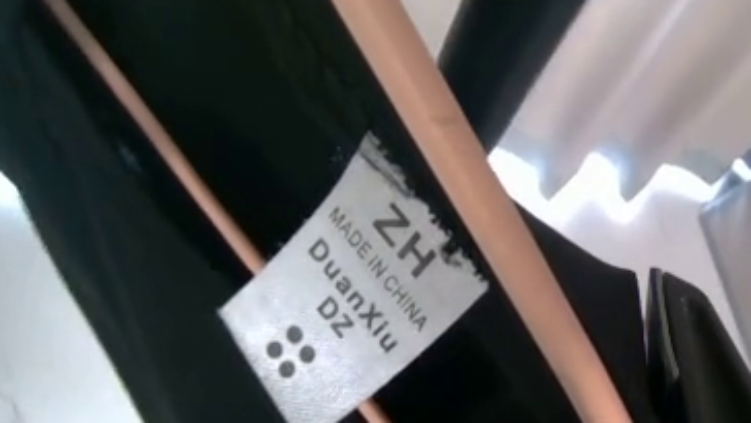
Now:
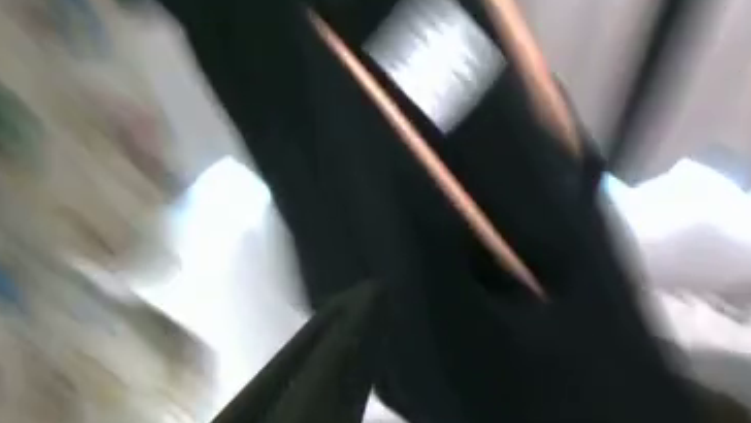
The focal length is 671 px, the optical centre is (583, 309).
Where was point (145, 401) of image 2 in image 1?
out of view
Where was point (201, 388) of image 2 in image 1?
out of view
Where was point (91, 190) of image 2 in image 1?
out of view
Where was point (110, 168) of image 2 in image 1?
out of view
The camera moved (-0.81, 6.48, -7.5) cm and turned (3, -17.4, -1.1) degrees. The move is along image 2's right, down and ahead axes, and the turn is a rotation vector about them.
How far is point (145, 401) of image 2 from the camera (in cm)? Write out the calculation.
Match in image 1: out of view, so can't triangulate
Depth by eye ≈ 104.8 cm
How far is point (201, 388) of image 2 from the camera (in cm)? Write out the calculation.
Match in image 1: out of view, so can't triangulate
Depth by eye ≈ 106.9 cm
